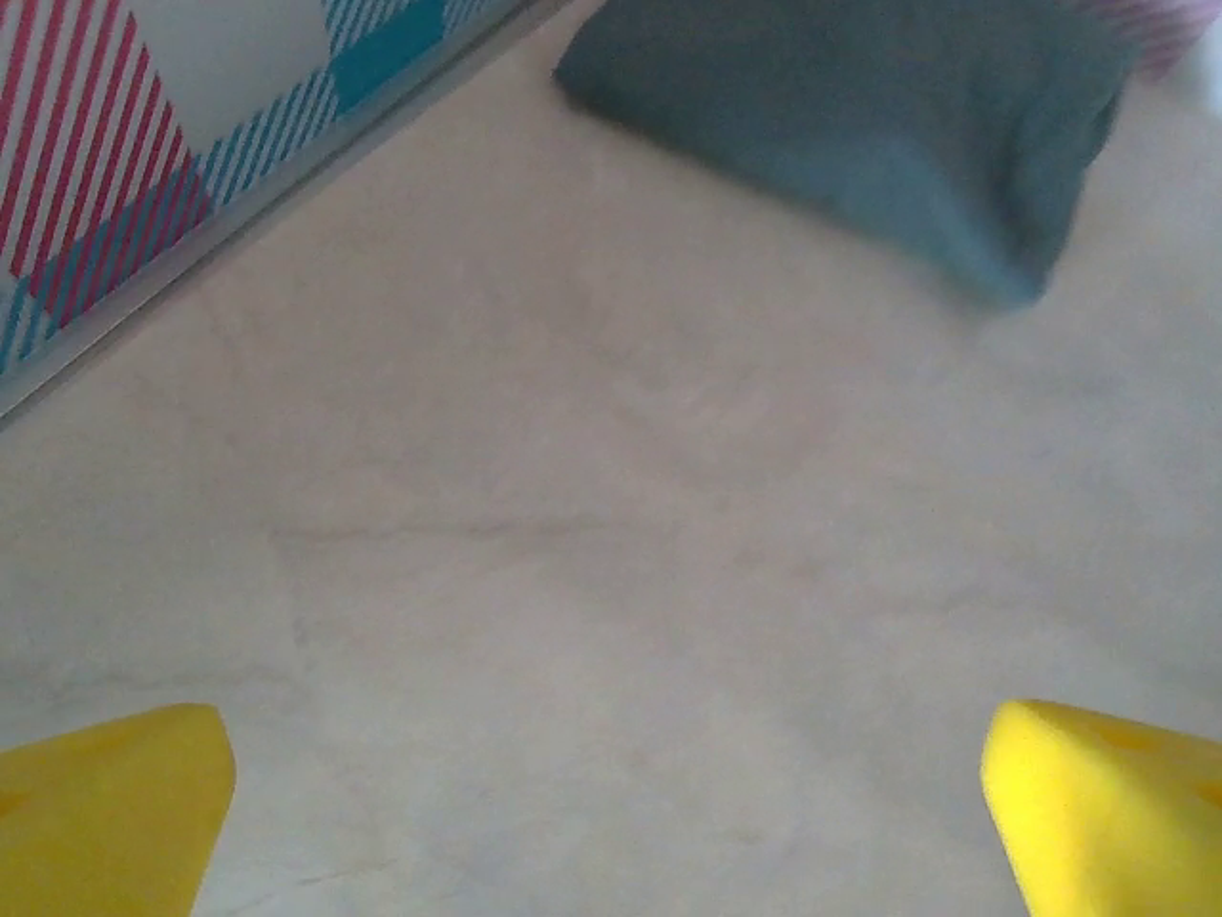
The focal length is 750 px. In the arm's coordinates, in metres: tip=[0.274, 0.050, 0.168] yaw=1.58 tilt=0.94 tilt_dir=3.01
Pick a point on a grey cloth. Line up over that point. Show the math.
Grey cloth: pixel (860, 115)
Going straight down, the gripper lands at: (509, 802)
Gap right in the picture ≈ 0.130 m
Gap up in the picture ≈ 0.260 m
Picture right, in the arm's axes = (cos(yaw), sin(yaw)) = (cos(1.58), sin(1.58)) = (-0.009, 1.000)
Picture up, in the arm's axes = (-sin(yaw), cos(yaw)) = (-1.000, -0.009)
Move = gap right * picture right + gap up * picture up = 0.130 * (-0.009, 1.000) + 0.260 * (-1.000, -0.009) = (-0.261, 0.128) m
New position = tip + move = (0.274, 0.050) + (-0.261, 0.128) = (0.013, 0.178) m
Distance to move = sqrt((-0.261)^2 + 0.128^2) = 0.291 m
Lined up to begin with (within 0.02 m)? 0.291 >= 0.02, so no
